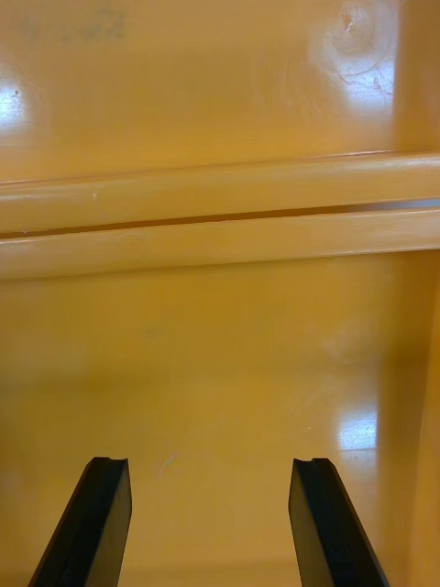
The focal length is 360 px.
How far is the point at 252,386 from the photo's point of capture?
0.217 m

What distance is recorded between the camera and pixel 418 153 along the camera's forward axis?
18.2 cm

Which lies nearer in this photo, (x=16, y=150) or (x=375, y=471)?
(x=16, y=150)

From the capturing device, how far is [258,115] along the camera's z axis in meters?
0.176

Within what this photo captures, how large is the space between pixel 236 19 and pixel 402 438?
10.01 inches

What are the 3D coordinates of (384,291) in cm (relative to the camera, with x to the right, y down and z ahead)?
(9.6, -0.1, 20.2)

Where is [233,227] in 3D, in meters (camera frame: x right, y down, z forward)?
(0.007, -0.023, 0.127)

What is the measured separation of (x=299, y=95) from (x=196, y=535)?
0.279 metres

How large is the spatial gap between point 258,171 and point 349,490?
22.4cm

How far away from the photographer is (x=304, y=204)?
0.411 feet

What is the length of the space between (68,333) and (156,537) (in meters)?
0.159

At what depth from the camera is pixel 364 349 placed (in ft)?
0.694

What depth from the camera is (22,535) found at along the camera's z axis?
0.249 meters

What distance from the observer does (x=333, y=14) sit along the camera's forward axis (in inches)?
6.47

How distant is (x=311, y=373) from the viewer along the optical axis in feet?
0.707

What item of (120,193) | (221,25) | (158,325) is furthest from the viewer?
(158,325)

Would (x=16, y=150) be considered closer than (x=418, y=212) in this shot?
No

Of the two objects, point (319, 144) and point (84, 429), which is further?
point (84, 429)

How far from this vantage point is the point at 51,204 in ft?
0.411

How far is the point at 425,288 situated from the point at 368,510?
15.9cm

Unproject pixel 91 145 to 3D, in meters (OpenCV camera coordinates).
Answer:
(-0.060, -0.074, 0.179)

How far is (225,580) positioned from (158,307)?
21.3 centimetres

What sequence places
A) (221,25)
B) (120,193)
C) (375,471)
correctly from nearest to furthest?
(120,193) < (221,25) < (375,471)
